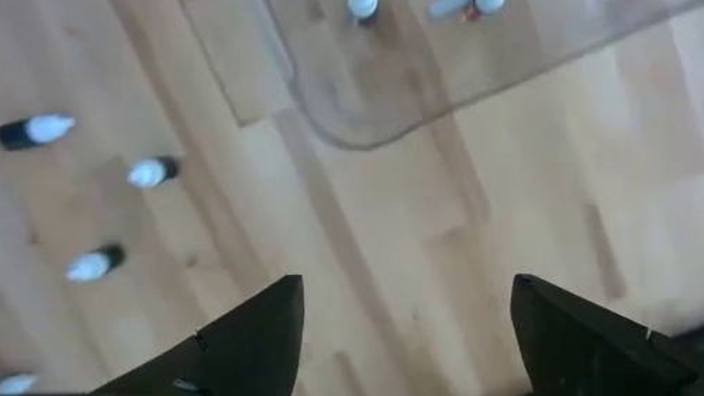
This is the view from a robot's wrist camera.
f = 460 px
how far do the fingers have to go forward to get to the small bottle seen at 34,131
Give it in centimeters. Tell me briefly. 21.6 cm more.
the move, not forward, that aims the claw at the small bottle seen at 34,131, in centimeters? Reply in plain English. 24.4 cm to the left and 0.5 cm up in the gripper frame.
